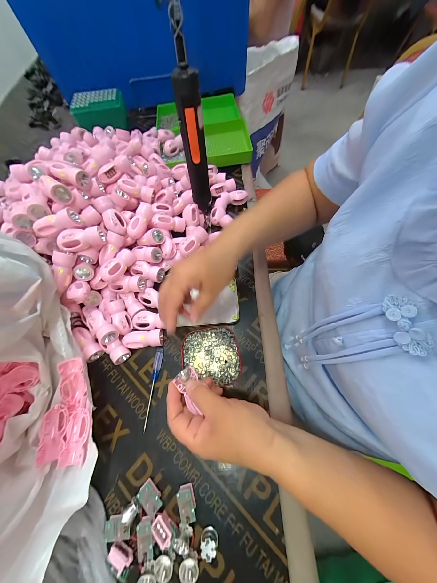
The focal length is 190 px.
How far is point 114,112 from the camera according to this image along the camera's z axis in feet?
1.67

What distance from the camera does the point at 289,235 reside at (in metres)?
0.35

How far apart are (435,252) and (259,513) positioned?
36.6 cm

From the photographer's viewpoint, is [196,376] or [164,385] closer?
[196,376]

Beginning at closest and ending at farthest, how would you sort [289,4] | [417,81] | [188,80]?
[417,81]
[188,80]
[289,4]

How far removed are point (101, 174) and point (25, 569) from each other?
528 millimetres

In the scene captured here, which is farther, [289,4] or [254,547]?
[289,4]

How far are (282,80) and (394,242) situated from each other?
105.7 cm

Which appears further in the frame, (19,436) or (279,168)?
(279,168)

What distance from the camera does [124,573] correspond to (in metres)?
0.23

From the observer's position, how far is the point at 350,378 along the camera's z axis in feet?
0.61

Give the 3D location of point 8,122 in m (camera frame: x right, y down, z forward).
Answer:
(-0.751, -0.605, 0.680)

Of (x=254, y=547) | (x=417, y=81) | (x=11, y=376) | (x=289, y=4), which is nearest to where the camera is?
(x=417, y=81)

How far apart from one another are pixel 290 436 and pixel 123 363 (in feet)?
0.93

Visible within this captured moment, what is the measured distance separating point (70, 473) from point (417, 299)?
17.29 inches

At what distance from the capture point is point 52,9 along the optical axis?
0.55 m

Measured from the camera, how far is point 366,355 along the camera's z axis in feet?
0.57

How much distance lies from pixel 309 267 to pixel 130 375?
0.37 m

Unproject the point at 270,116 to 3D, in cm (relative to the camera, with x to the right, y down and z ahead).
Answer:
(23.6, -79.3, 86.3)

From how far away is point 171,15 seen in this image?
18.4 cm

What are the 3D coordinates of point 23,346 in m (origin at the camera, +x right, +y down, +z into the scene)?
(-0.285, 0.080, 0.278)

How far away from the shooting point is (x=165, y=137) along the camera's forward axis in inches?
19.98

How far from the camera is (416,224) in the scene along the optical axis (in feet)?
0.49
